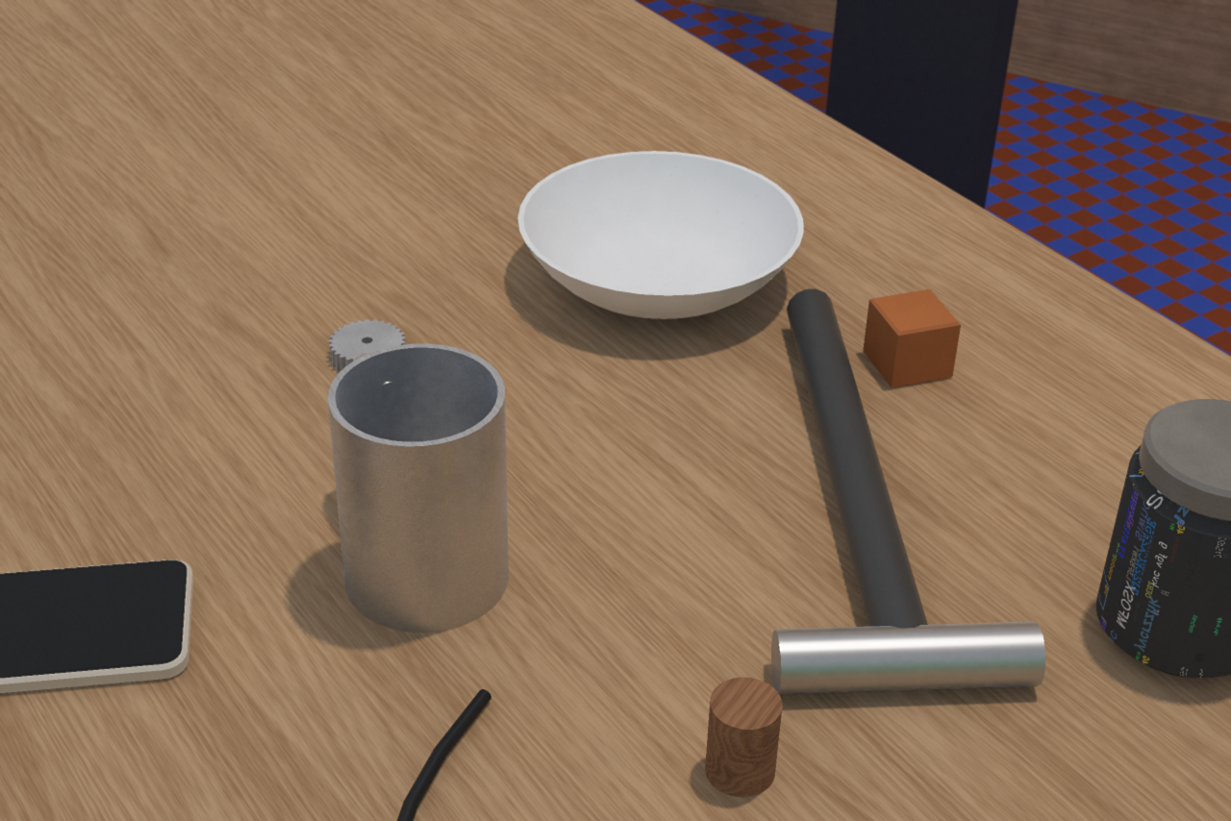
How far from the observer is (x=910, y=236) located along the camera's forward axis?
3.453 ft

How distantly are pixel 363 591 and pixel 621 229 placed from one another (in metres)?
0.34

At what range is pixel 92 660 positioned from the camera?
0.74 m

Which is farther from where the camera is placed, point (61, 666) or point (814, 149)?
point (814, 149)

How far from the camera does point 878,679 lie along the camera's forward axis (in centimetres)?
73.4

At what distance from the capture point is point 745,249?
1014mm

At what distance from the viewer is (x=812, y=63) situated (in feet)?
10.67

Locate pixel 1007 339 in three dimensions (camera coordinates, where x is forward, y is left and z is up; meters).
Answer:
(0.965, -0.212, 0.038)

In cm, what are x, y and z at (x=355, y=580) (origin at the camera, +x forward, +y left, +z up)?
(77.1, 11.2, -7.3)

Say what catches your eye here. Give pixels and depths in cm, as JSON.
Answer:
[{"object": "cube", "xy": [911, 337], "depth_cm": 90.9}, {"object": "mug", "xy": [421, 492], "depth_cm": 72.6}]

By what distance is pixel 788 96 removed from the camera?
47.15 inches

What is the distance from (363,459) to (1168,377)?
45.0 centimetres

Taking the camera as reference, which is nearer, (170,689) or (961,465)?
(170,689)

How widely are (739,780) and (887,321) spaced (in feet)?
1.00

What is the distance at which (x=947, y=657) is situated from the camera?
2.409ft

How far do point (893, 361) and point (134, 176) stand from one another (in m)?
0.49

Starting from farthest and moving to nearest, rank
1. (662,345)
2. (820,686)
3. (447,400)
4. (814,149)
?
(814,149) > (662,345) > (447,400) > (820,686)

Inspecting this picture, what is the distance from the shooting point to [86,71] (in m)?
1.21
